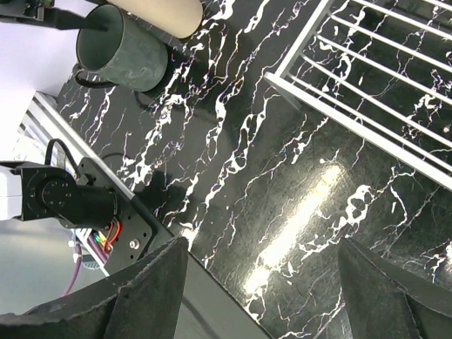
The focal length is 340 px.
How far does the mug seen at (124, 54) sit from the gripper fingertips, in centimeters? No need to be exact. ~38 cm.
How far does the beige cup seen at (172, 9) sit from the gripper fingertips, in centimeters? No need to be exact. ~40 cm.
